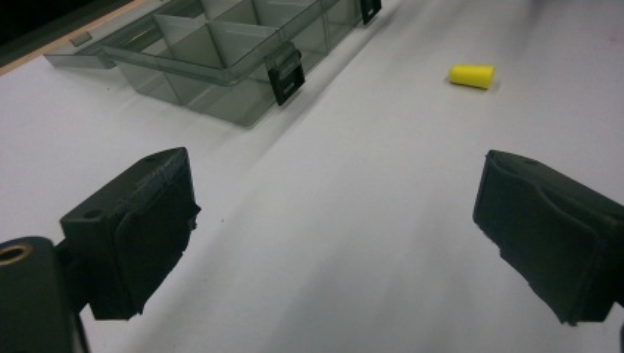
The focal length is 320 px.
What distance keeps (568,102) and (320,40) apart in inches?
6.16

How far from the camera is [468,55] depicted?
0.714ft

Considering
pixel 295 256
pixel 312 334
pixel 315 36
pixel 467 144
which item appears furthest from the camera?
pixel 315 36

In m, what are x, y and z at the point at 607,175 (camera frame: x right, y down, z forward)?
(0.129, 0.000, 0.138)

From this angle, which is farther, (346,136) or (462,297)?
(346,136)

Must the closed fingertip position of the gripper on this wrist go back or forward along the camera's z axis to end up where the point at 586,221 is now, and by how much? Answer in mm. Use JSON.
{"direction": "back", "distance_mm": 52}

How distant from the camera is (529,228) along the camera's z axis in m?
0.072

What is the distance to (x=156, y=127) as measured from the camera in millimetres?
219

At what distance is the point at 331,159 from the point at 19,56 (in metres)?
1.767

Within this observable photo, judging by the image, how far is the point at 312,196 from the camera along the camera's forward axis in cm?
15.7

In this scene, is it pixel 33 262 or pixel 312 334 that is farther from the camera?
pixel 312 334

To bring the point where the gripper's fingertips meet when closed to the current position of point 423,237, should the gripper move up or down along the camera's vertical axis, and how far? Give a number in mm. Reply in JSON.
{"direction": "down", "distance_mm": 23}

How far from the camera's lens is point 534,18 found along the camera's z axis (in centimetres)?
23.7

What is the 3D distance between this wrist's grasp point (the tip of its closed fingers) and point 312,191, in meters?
0.048

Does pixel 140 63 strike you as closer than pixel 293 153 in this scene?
No

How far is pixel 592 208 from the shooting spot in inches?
2.38

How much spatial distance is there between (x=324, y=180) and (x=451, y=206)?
0.197 feet

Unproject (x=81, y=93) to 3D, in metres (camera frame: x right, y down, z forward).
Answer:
(-0.199, -0.072, 0.273)

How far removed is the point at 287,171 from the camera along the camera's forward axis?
0.559 ft

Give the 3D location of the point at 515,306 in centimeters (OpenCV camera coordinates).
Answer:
(7.1, 4.5, 11.0)

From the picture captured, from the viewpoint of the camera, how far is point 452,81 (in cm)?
19.6

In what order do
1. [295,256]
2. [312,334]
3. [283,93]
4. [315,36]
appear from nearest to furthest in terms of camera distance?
1. [312,334]
2. [295,256]
3. [283,93]
4. [315,36]

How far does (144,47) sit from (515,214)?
10.78 inches

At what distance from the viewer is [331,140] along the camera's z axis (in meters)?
0.182

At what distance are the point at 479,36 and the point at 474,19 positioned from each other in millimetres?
29

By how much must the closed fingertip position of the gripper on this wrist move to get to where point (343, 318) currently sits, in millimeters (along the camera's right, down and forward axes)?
(2, 50, 5)

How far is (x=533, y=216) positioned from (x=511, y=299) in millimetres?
58
